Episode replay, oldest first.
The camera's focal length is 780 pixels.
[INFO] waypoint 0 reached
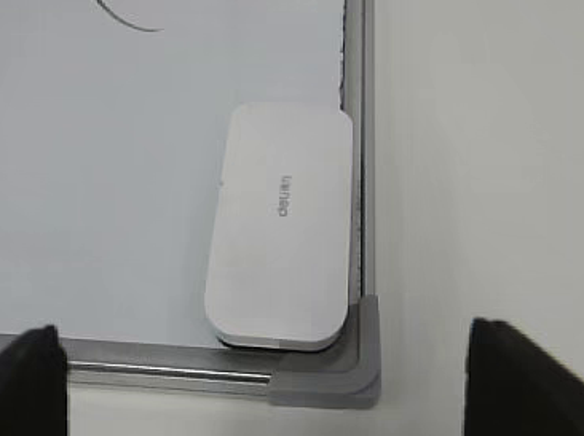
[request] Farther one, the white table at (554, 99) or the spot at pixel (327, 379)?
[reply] white table at (554, 99)
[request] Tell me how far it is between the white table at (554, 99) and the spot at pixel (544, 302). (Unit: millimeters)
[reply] 131
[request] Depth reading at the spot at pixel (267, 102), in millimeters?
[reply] 388
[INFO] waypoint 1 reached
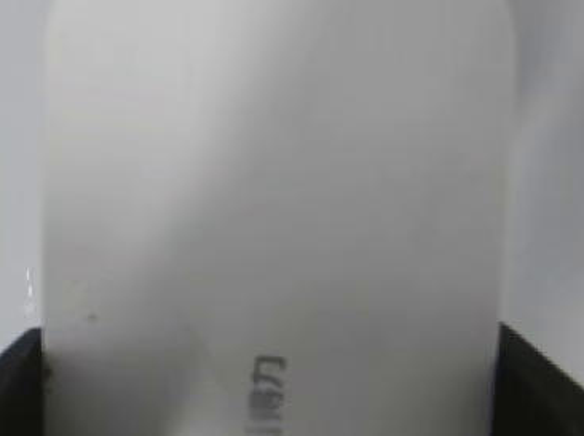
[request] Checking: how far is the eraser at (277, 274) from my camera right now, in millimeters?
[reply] 106
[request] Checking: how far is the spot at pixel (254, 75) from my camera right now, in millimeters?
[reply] 103
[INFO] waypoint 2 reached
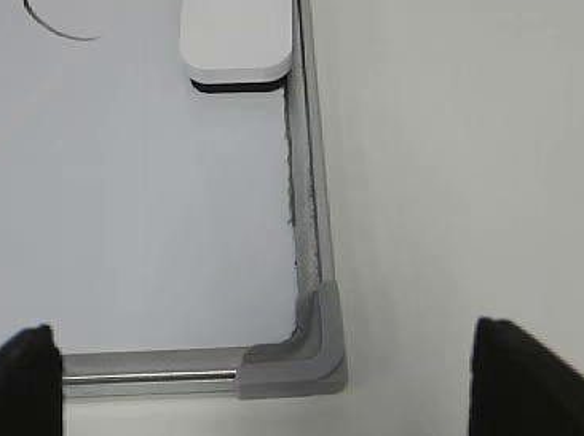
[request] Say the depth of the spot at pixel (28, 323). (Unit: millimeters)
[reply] 349
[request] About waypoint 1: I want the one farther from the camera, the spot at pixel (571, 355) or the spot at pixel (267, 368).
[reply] spot at pixel (571, 355)
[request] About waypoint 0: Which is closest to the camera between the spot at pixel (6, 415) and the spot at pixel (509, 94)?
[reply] spot at pixel (6, 415)
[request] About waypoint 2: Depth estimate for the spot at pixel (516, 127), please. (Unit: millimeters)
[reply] 414
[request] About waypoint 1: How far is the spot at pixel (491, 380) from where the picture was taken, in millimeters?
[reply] 105
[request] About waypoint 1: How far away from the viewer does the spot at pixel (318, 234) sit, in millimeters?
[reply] 105
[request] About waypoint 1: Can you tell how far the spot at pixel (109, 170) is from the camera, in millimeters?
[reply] 104
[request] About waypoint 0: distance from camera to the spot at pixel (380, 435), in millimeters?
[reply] 325
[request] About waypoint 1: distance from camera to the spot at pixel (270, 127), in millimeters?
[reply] 103
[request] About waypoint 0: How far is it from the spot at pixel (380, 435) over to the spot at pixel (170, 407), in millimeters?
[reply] 88
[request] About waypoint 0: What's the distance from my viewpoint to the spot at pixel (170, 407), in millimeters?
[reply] 329
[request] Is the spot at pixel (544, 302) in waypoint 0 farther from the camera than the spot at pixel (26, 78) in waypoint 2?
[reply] no
